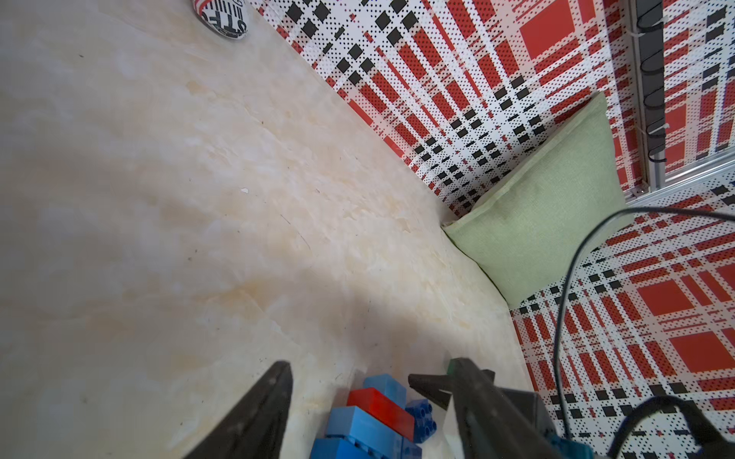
(1) In this photo, is the long blue brick at (335, 445) on the left or the right side of the gripper?
[A] right
[B] left
Solution: B
(2) Considering only vertical motion in the image, which direction moves the gripper toward the long blue brick at (335, 445)?
[A] up
[B] down
Solution: B
(3) Up or down: which image direction moves the gripper away from the blue block at (384, 383)?
[A] down
[B] up
Solution: B
(4) Which way do you shift the gripper sideways to narrow the gap between it and the blue block at (384, 383)?
[A] left
[B] right
Solution: B
